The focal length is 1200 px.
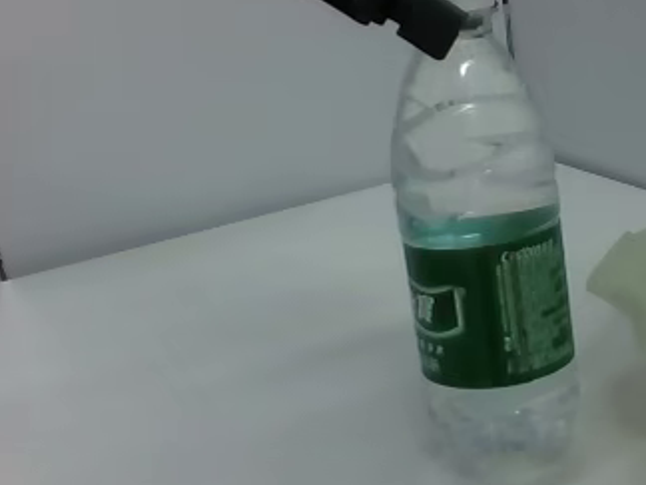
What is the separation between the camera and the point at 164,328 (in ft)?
2.275

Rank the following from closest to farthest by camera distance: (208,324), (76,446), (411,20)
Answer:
1. (411,20)
2. (76,446)
3. (208,324)

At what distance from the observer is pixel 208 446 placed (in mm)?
539

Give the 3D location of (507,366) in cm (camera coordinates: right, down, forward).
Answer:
(6.8, 4.6, 44.0)

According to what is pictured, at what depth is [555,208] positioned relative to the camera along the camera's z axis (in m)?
0.440

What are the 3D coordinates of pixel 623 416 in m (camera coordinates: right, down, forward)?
(0.126, 0.073, 0.499)

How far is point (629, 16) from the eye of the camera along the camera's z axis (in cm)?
77.9

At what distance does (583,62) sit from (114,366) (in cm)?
40.5

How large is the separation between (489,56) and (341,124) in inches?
18.96

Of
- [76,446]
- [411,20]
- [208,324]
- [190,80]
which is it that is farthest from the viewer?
[190,80]

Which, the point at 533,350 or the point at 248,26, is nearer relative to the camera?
the point at 533,350

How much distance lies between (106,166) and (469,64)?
0.474m

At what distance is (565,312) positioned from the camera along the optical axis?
0.447 metres

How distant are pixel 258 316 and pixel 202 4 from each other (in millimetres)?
269

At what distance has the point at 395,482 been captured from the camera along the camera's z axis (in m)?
0.478

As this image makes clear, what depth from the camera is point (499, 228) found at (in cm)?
42.7

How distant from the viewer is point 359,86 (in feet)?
2.975

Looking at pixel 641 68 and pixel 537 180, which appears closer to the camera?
pixel 537 180

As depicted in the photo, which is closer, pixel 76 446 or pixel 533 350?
pixel 533 350

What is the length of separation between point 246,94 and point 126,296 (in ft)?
0.640

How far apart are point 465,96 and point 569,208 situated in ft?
1.252

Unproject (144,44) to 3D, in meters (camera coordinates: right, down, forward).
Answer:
(-0.122, -0.136, 0.846)

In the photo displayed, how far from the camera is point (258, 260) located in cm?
78.7
